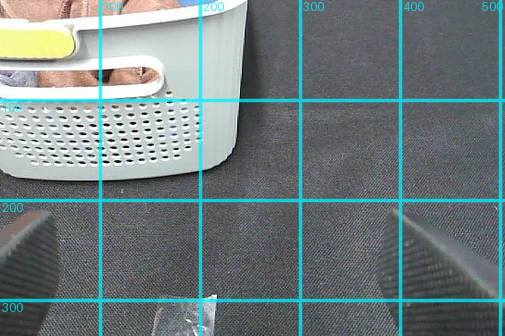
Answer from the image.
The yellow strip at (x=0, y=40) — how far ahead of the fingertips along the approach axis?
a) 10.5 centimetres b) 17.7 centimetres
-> b
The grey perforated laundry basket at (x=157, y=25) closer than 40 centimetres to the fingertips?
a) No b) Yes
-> b
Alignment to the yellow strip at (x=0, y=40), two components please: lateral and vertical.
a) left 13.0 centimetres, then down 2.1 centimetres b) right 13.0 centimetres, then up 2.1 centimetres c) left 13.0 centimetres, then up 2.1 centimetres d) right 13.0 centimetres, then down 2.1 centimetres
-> c
